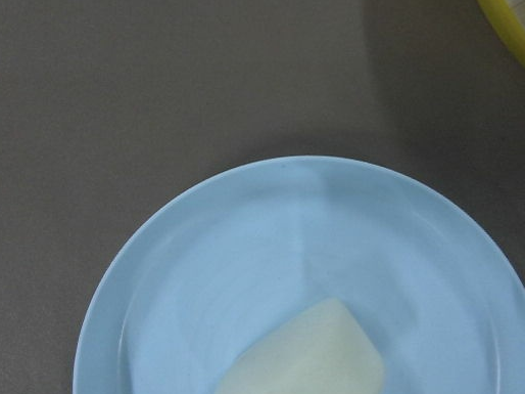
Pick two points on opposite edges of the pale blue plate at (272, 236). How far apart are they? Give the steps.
Actual size ≈ 15.6 cm
Opposite edges: (103, 278), (517, 278)
Apparent size = 517 - 103 = 414 px
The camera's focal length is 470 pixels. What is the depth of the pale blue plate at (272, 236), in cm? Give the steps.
Distance from the camera = focal length * actual size / apparent size = 470 * 15.6 / 414 = 17.7 cm
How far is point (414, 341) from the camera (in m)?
0.192
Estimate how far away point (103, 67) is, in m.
0.203
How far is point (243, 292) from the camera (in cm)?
19.4
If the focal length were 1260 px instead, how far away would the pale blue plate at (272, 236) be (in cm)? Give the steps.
Distance from the camera = focal length * actual size / apparent size = 1260 * 15.6 / 414 = 47.5 cm
